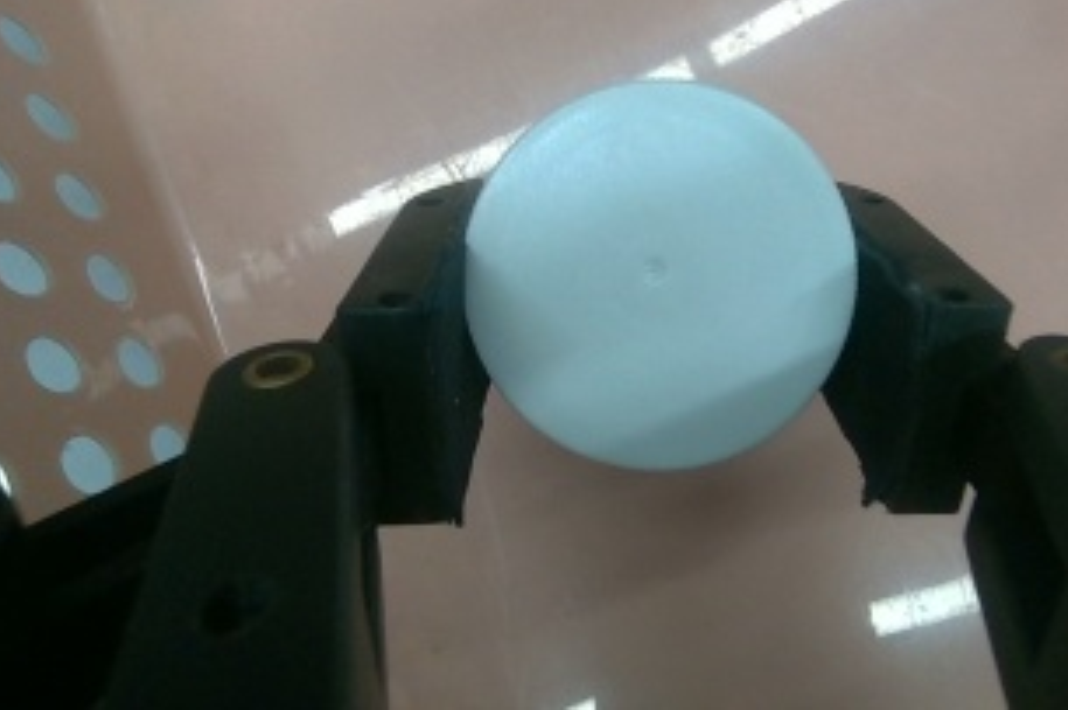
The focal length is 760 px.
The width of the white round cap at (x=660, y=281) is 3.7 centimeters.
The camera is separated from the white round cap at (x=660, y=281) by 7.1 centimeters.
